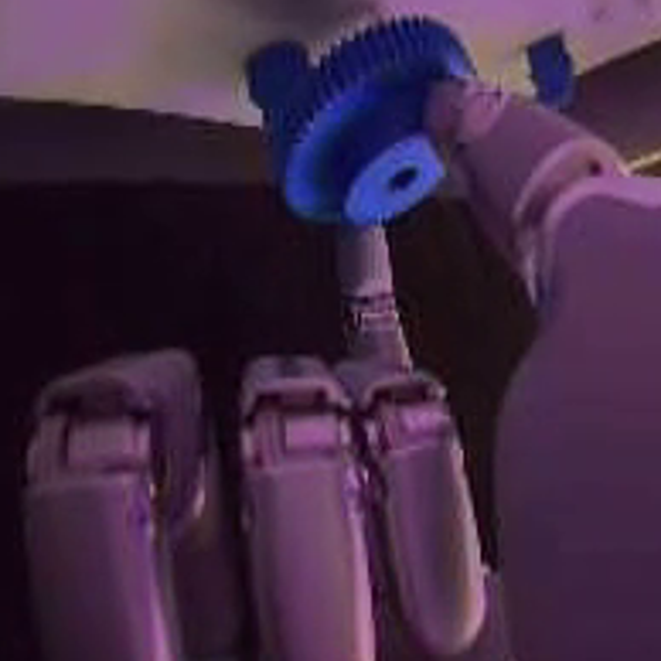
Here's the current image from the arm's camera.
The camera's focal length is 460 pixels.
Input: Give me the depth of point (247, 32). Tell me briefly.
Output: In camera coordinates, point (247, 32) has a depth of 133 millimetres.
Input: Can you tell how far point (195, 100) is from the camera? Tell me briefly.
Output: Point (195, 100) has a depth from the camera of 161 millimetres.
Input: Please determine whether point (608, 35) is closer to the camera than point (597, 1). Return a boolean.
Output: False
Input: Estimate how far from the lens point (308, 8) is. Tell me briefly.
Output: The estimated depth of point (308, 8) from the camera is 129 millimetres.
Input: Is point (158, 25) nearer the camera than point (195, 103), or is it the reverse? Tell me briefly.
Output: Of point (158, 25) and point (195, 103), the camera is closer to point (158, 25).
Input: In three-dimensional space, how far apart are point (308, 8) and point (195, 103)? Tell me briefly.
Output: Point (308, 8) and point (195, 103) sit about 55 millimetres from each other.
